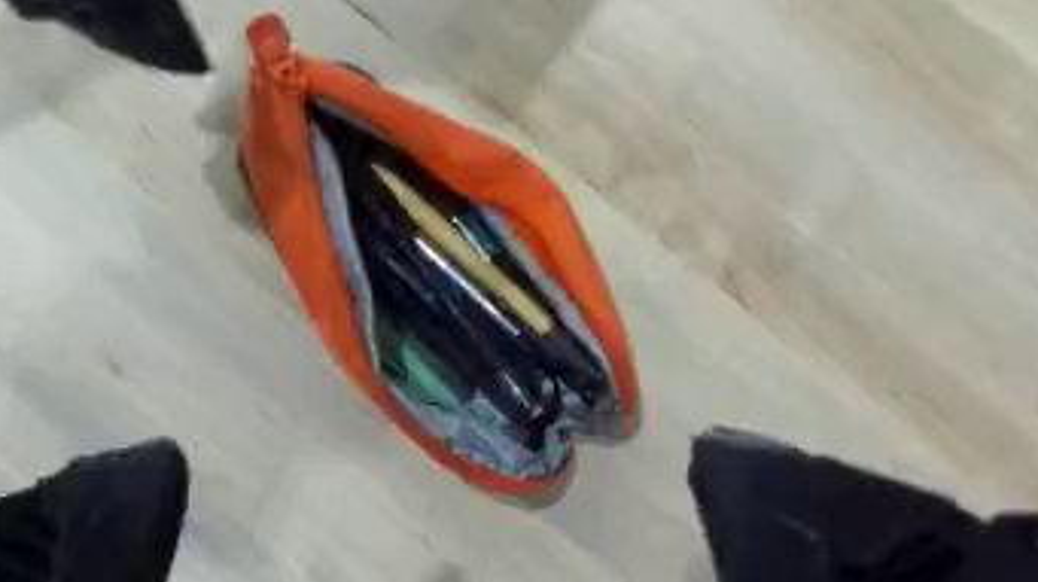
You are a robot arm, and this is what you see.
Question: how far away is the orange bag from the camera in this shot
In centimetres, please. Digits only.
Answer: 45.7

Question: Does the orange bag measure less than 5 centimetres from side to side? Reply YES or NO.
Answer: NO.

Question: Measure longest side of the orange bag. In centimetres, please. Digits only.
Answer: 21.7

